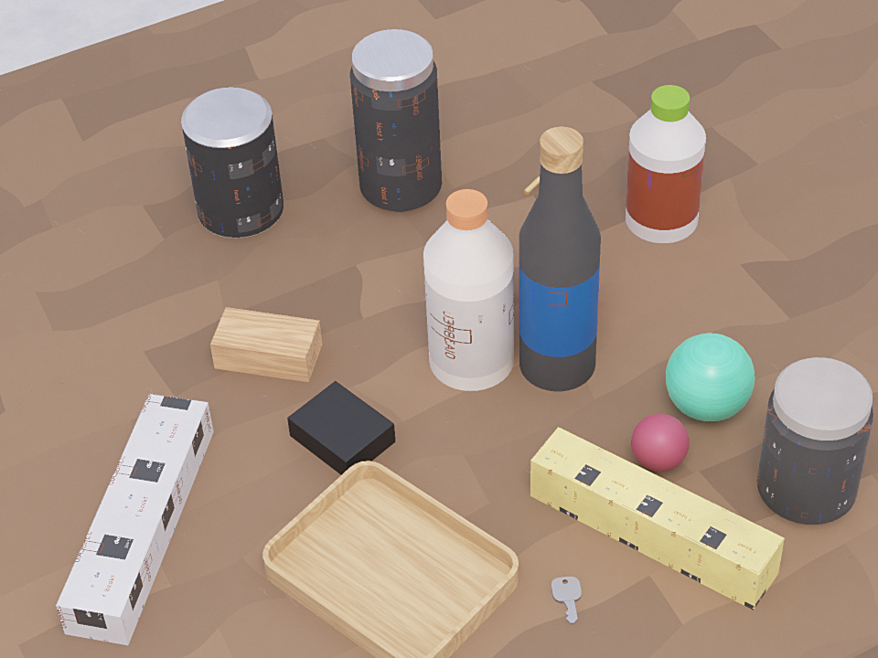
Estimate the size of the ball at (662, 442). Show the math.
Physical span ≈ 4.2 cm
Opposite edges: (631, 442), (689, 442)
Span in pixels = 689 − 631 = 58 px
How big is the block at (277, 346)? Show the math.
Physical span ≈ 8.3 cm
Opposite edges: (213, 337), (318, 352)
Span in pixels = √((318 − 213)² + (352 − 337)²) = 106 px
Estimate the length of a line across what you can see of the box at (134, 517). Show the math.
Physical span ≈ 5.5 cm
Opposite edges: (100, 503), (172, 532)
Span in pixels = √((172 − 100)² + (532 − 503)²) = 78 px
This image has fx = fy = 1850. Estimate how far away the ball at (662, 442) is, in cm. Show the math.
Depth = focal length × physical span ÷ span in pixels = 1850 × 4.2 ÷ 58 = 134.0 cm
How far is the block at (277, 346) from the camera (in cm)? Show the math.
Depth = focal length × physical span ÷ span in pixels = 1850 × 8.3 ÷ 106 = 144.9 cm
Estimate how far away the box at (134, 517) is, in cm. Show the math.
Depth = focal length × physical span ÷ span in pixels = 1850 × 5.5 ÷ 78 = 130.4 cm
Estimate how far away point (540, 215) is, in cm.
132.5
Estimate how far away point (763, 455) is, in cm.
132.7
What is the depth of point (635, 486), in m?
1.314
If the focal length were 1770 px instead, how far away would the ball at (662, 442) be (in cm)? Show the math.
Depth = focal length × physical span ÷ span in pixels = 1770 × 4.2 ÷ 58 = 128.2 cm
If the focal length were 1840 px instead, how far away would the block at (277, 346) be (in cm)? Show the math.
Depth = focal length × physical span ÷ span in pixels = 1840 × 8.3 ÷ 106 = 144.1 cm
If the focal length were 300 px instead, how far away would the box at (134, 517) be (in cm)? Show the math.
Depth = focal length × physical span ÷ span in pixels = 300 × 5.5 ÷ 78 = 21.2 cm
